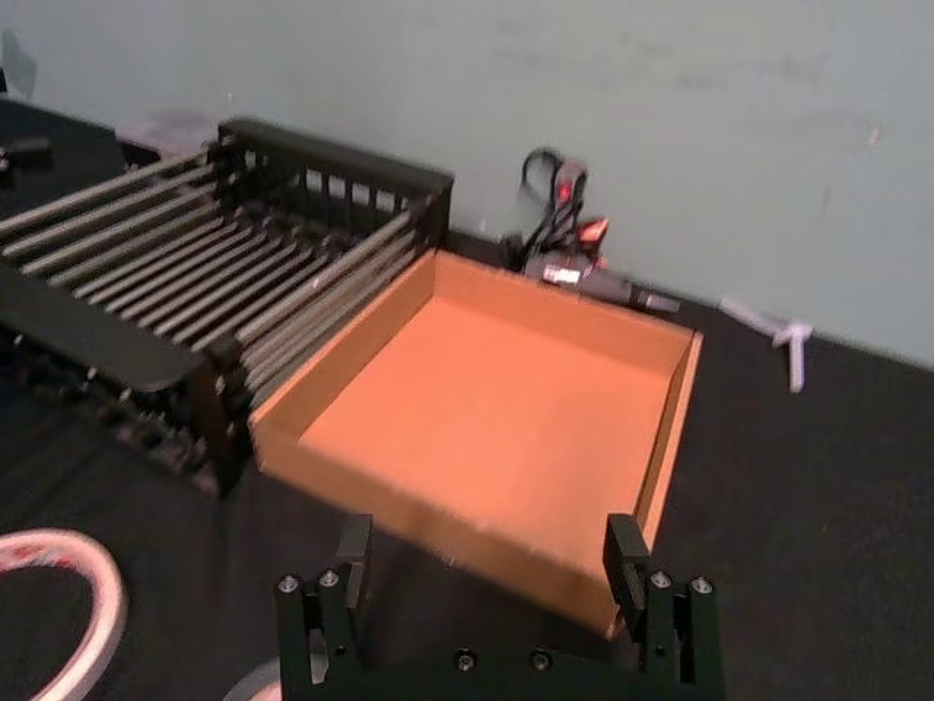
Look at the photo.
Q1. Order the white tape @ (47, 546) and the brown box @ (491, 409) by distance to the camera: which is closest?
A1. the white tape

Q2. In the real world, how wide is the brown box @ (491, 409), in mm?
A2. around 201 millimeters

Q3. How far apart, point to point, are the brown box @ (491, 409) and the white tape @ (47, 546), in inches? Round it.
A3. around 9 inches

